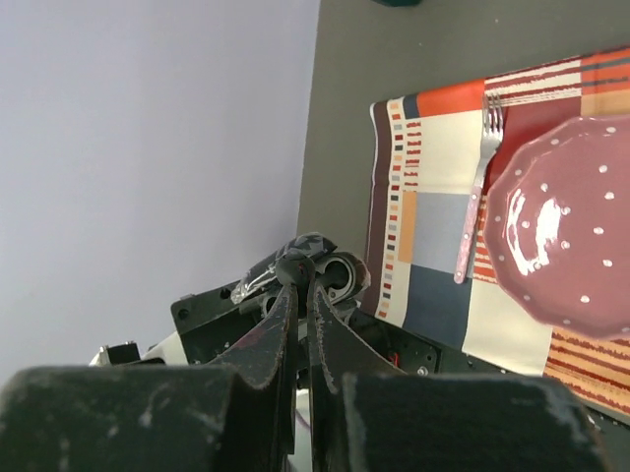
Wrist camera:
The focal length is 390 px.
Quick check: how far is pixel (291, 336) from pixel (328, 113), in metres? 0.622 metres.
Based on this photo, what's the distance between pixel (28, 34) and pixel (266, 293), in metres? 0.541 metres.
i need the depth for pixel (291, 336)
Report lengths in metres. 0.095 metres.
